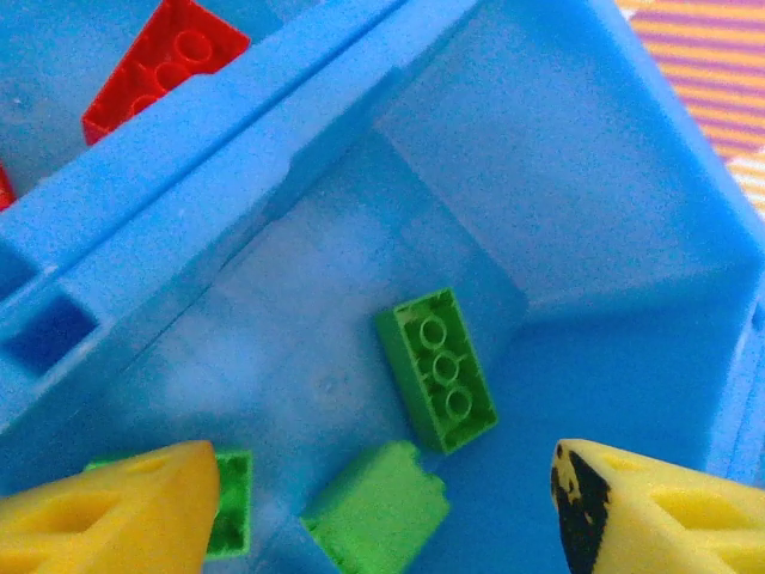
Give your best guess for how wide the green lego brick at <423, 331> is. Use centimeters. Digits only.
3.5
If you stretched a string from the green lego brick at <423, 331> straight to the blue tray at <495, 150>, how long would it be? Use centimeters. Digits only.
8.2
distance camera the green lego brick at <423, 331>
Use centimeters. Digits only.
20.2
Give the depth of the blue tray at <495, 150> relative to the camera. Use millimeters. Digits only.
195
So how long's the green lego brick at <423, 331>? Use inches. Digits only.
2.5
